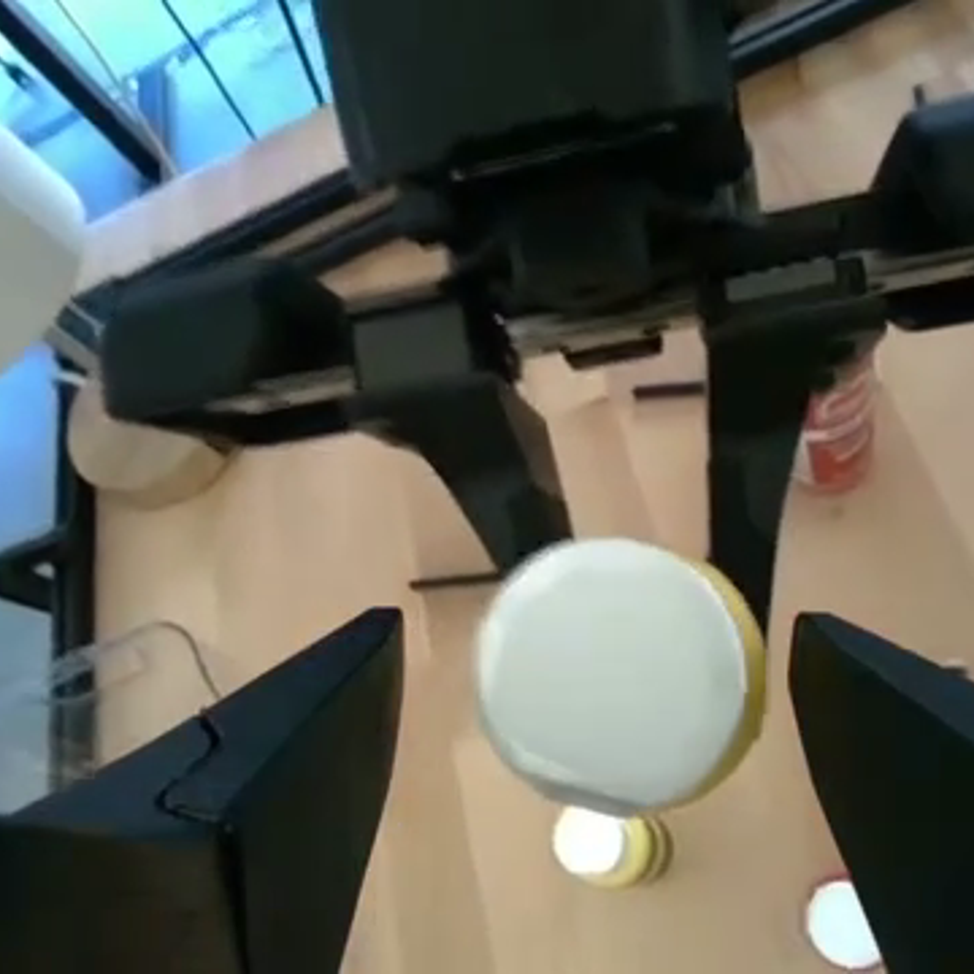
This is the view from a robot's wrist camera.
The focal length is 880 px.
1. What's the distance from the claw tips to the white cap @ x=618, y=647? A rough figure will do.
0.03 m.
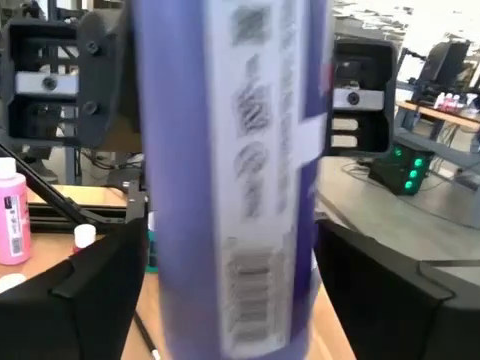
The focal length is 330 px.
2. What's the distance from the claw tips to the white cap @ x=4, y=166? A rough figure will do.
0.44 m.
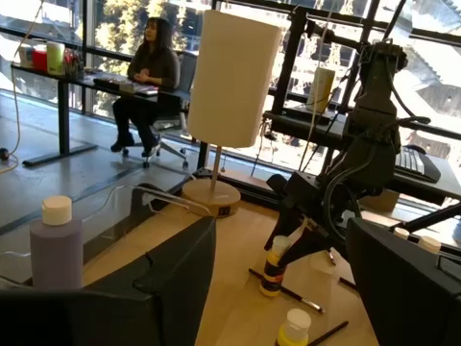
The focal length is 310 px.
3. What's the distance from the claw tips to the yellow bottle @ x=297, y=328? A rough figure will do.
0.27 m.
